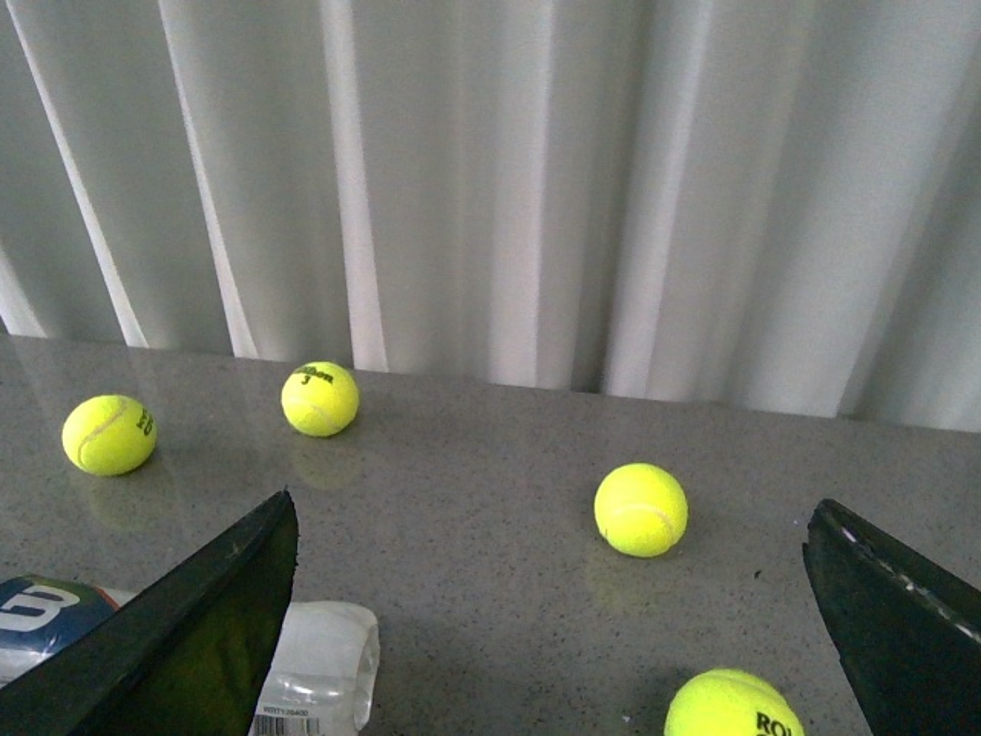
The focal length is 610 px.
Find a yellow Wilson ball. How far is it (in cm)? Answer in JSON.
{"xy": [322, 397], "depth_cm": 54.9}
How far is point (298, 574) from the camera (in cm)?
44.1
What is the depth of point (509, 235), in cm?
59.6
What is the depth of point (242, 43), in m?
0.535
